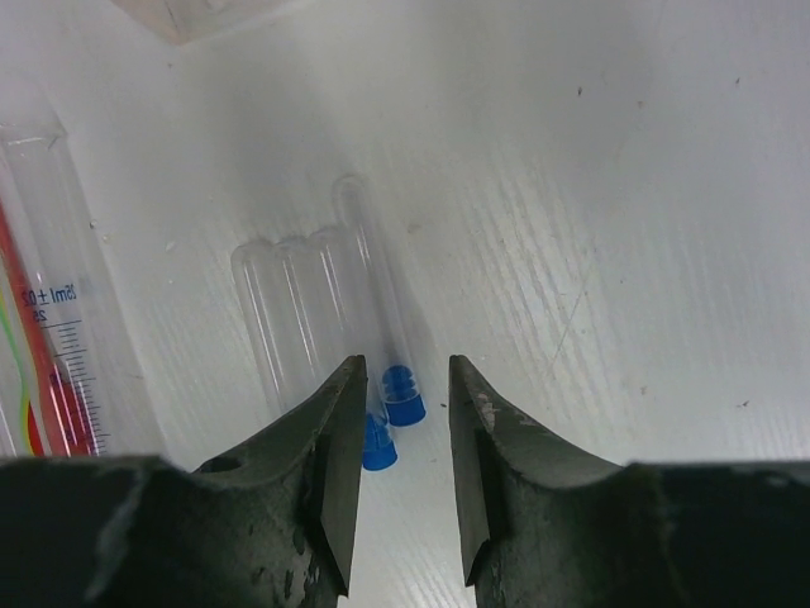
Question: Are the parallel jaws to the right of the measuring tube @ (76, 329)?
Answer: yes

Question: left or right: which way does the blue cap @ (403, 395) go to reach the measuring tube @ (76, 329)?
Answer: left

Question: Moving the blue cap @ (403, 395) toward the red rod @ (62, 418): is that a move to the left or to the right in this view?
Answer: left

